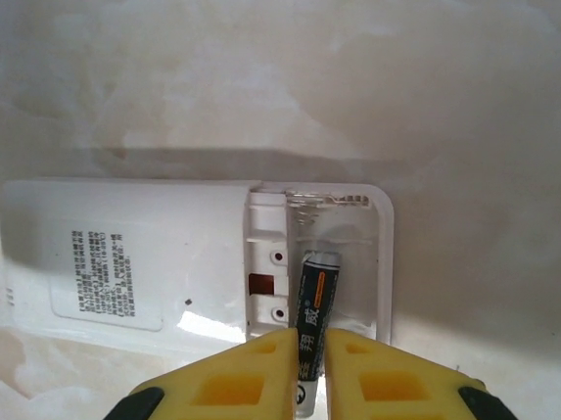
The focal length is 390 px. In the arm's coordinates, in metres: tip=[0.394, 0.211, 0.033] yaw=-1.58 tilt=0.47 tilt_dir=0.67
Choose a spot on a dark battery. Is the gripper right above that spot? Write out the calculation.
Dark battery: at (315, 296)
Where the gripper would land: (319, 336)
Offset right in the picture ≈ -0.001 m
Offset up in the picture ≈ 0.011 m
Picture right, in the arm's axes = (cos(yaw), sin(yaw)) = (cos(-1.58), sin(-1.58)) = (-0.009, -1.000)
Picture up, in the arm's axes = (-sin(yaw), cos(yaw)) = (1.000, -0.009)
Move = offset right × picture right + offset up × picture up = -0.001 × (-0.009, -1.000) + 0.011 × (1.000, -0.009) = (0.011, 0.001) m
Target = tip + move = (0.394, 0.211) + (0.011, 0.001) = (0.405, 0.212) m
Distance to move = √(0.011² + 0.001²) = 0.011 m
Lined up (within 0.02 m)? 0.011 < 0.02, so yes
